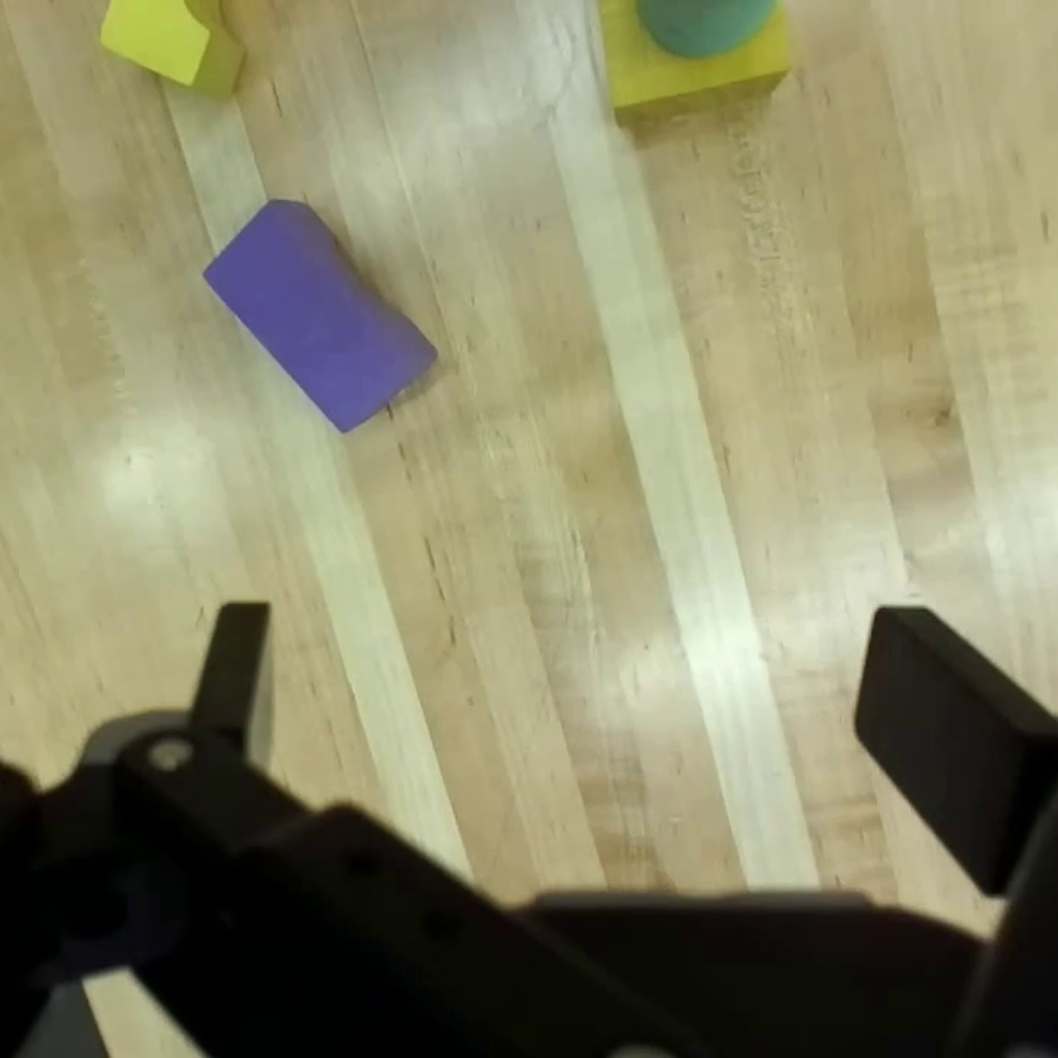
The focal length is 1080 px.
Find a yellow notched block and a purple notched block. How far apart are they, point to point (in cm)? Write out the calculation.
Yellow notched block: pixel (656, 78), depth ≈ 31.5 cm
Purple notched block: pixel (348, 347), depth ≈ 36.8 cm
Offset in the image plane ≈ 11.5 cm
Depth offset = 36.8 - 31.5 = 5.3 cm
Distance = √(offset in the image plane² + depth offset²) = √(11.5² + 5.3²) = 12.7 cm
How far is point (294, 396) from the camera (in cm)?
42.0
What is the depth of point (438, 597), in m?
0.426
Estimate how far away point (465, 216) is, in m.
0.387
